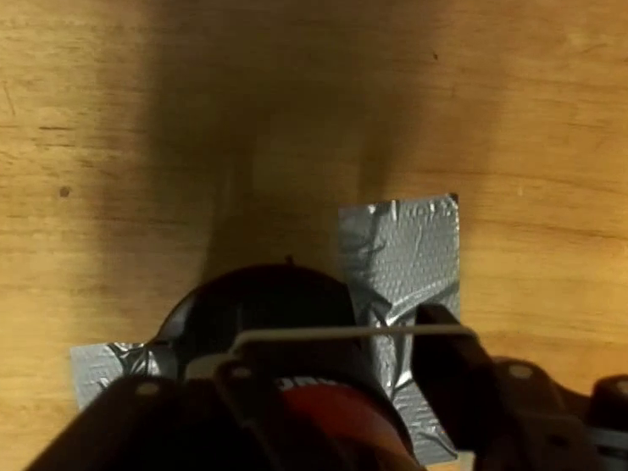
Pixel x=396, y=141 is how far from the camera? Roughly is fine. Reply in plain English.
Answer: Pixel x=396, y=141 appears at a camera distance of 10 in.
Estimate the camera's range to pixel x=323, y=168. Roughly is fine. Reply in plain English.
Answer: Pixel x=323, y=168 lies at roughly 10 in from the camera.
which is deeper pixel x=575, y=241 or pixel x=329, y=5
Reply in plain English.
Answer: When pixel x=575, y=241 and pixel x=329, y=5 are compared by camera distance, the farther is pixel x=575, y=241.
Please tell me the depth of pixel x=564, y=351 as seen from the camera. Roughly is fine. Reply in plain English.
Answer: The estimated depth of pixel x=564, y=351 from the camera is 11 in.
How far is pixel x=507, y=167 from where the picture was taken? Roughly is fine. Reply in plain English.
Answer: From the lens, pixel x=507, y=167 is about 10 in away.
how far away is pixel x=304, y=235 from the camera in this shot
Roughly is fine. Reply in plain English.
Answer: From the viewpoint of this photo, pixel x=304, y=235 is 10 in away.
